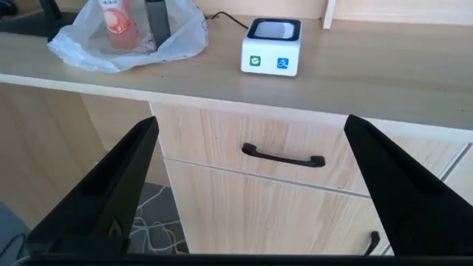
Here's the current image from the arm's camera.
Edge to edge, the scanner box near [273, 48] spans 92 mm.
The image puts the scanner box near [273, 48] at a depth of 389 mm.
